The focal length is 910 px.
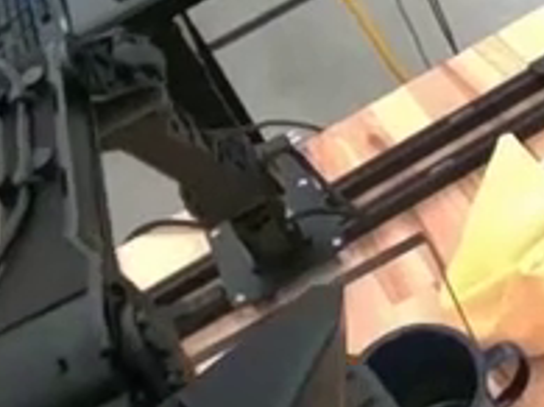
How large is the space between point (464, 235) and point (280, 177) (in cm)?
21.4

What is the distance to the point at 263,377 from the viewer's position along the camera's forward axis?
81 mm

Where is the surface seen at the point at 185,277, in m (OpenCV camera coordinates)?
(-0.084, 0.074, 0.950)

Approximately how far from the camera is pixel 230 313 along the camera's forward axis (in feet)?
2.958

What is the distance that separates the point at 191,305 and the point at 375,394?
44.5 cm

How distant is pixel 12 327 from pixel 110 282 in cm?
3.9

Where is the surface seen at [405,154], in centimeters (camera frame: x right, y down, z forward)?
(14.1, -5.1, 93.6)

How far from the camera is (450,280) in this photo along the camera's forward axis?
777 mm

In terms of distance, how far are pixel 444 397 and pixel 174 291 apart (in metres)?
0.374

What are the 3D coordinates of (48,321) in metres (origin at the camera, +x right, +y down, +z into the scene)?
(-0.082, 0.044, 0.359)

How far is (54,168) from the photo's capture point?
423mm

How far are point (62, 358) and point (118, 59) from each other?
0.232 m

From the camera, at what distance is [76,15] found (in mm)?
1201

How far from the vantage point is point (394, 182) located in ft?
3.027

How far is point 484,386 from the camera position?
565 millimetres

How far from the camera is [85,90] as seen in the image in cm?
48.6

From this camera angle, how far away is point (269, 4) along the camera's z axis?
10.677 feet
